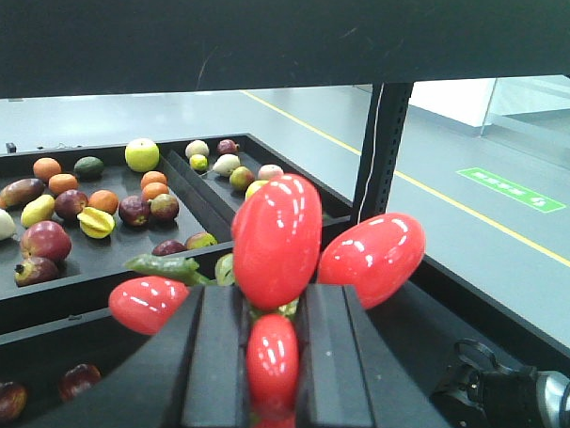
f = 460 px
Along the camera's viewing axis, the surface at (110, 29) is 29.1cm out.
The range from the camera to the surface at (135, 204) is 120.6cm.
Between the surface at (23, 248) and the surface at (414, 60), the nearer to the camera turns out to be the surface at (414, 60).
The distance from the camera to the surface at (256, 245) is 11.6cm.
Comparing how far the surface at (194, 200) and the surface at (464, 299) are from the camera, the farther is the surface at (194, 200).
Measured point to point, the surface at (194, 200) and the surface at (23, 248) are 46.5cm apart.
